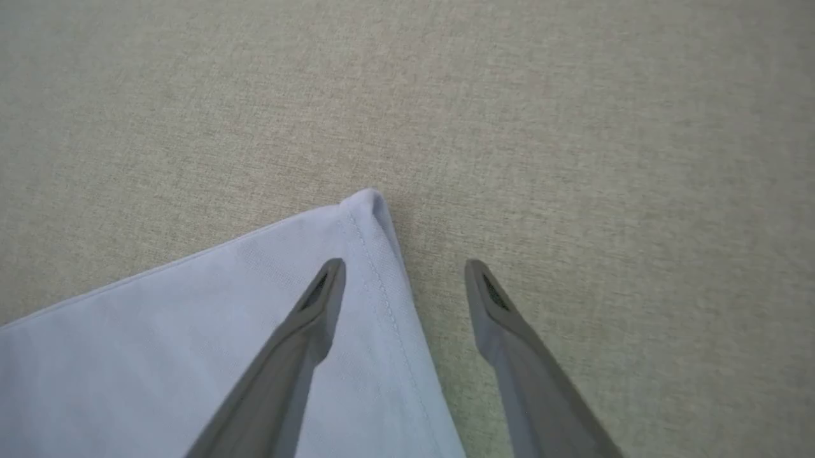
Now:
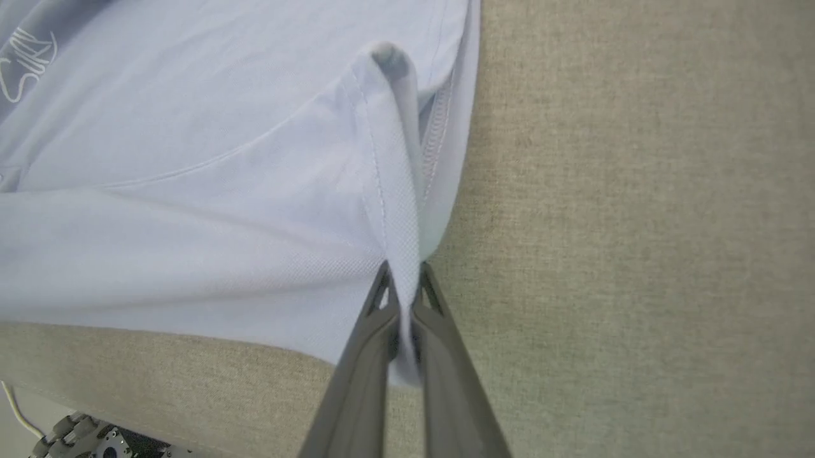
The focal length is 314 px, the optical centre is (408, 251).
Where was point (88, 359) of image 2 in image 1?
out of view
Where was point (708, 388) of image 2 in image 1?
out of view
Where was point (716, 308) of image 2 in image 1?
out of view
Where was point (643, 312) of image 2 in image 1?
out of view
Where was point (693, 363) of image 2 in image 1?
out of view
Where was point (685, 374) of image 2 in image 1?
out of view
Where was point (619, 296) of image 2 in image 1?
out of view
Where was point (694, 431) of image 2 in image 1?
out of view
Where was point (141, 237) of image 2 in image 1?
out of view
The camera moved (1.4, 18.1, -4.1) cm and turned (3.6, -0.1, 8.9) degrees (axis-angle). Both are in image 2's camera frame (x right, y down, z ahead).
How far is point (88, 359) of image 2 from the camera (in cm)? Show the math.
Match in image 1: out of view, so can't triangulate
Depth ≈ 17.4 cm
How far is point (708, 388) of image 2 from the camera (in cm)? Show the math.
Match in image 1: out of view, so can't triangulate
Depth ≈ 11.1 cm
